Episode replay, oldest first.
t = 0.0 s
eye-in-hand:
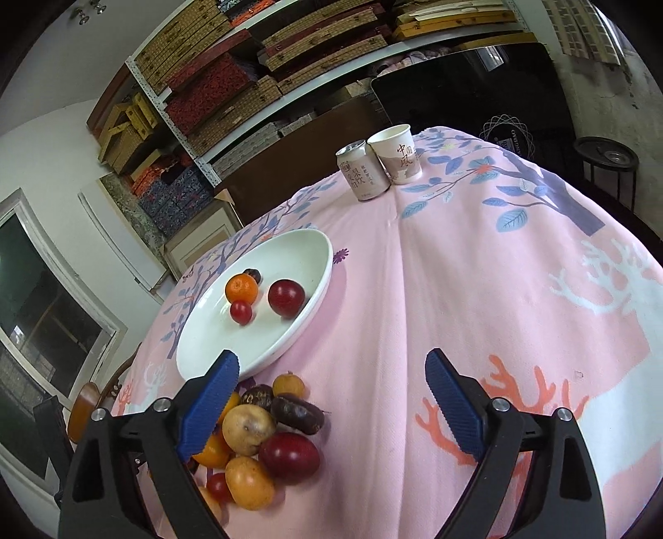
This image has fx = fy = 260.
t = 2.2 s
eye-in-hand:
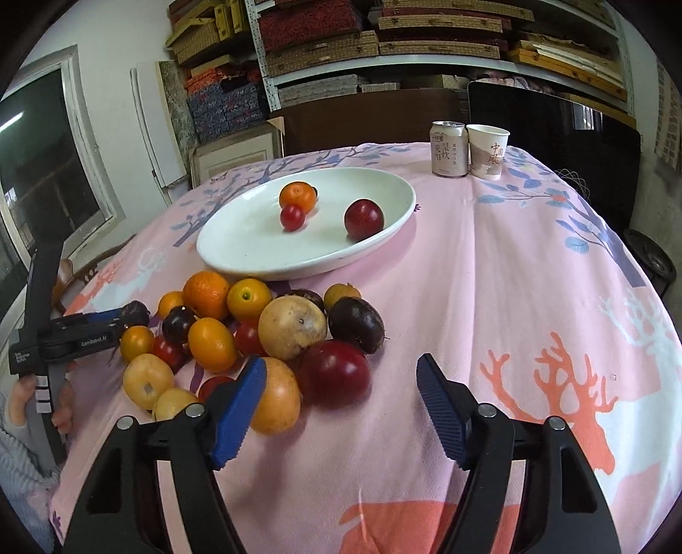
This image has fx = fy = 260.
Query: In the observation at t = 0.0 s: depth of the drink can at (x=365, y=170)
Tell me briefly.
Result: Approximately 361 millimeters.
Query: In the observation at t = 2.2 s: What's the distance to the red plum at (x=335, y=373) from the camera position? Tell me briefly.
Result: 126 millimeters or so.
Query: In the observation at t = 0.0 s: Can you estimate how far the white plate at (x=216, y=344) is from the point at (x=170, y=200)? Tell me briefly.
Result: Around 1423 millimeters.
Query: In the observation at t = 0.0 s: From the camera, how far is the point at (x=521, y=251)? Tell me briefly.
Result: About 165 millimeters.
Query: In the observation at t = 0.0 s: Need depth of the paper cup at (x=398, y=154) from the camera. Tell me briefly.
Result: Maybe 331 millimeters.
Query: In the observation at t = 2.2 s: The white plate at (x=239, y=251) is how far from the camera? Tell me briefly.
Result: That's 275 millimeters.
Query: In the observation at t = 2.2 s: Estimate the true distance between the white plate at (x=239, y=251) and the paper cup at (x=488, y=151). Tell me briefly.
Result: Somewhere around 376 millimeters.
